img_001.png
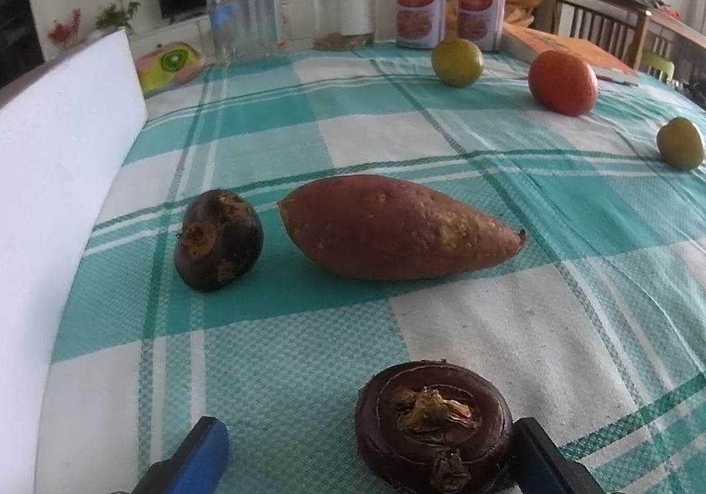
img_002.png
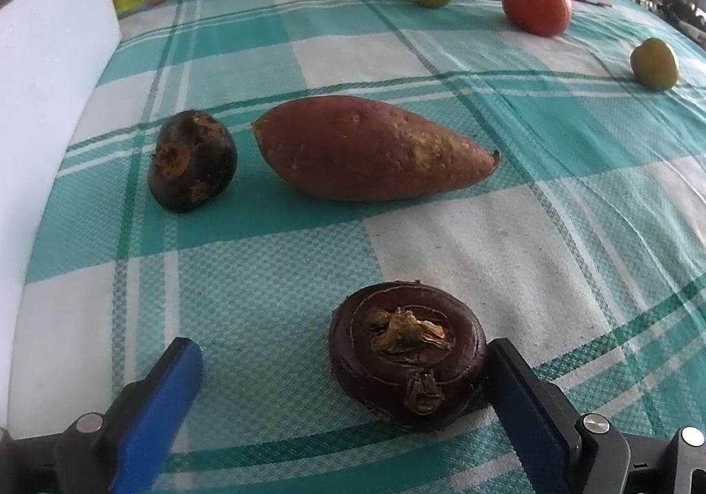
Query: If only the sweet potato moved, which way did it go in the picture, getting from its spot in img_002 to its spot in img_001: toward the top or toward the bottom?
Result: Toward the bottom
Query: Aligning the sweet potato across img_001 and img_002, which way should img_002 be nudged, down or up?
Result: Down
